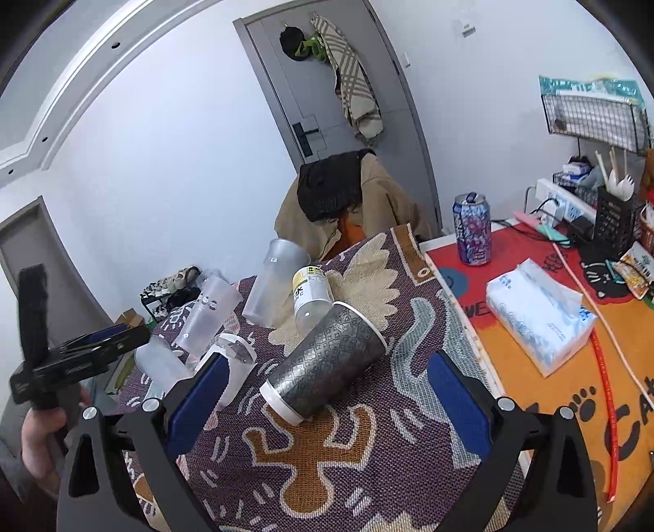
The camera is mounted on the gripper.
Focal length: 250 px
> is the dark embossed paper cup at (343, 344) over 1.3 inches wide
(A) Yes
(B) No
A
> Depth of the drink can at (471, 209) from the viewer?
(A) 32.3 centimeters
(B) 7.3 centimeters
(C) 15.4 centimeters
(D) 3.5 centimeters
A
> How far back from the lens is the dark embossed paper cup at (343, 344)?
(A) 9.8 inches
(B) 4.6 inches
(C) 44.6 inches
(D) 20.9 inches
A
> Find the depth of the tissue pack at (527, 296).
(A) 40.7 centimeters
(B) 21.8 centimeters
B
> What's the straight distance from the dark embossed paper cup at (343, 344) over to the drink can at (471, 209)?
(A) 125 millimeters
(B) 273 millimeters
B
